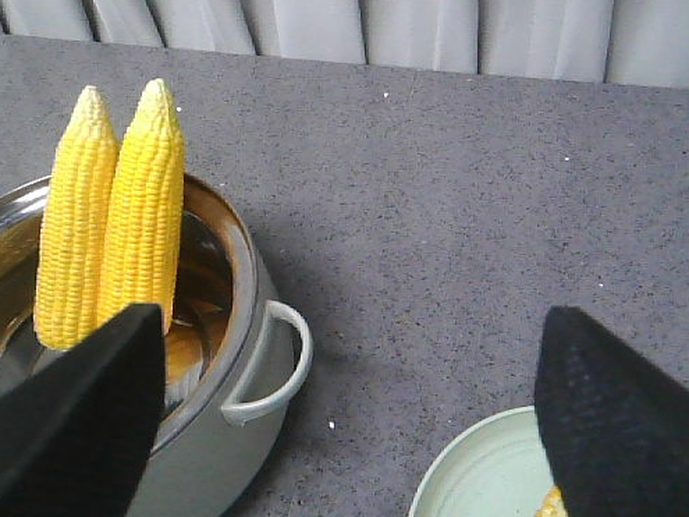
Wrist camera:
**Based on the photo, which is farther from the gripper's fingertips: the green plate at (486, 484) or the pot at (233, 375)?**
The green plate.

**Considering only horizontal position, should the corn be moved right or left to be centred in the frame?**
Right.

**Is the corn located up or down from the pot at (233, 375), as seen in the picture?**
Up.

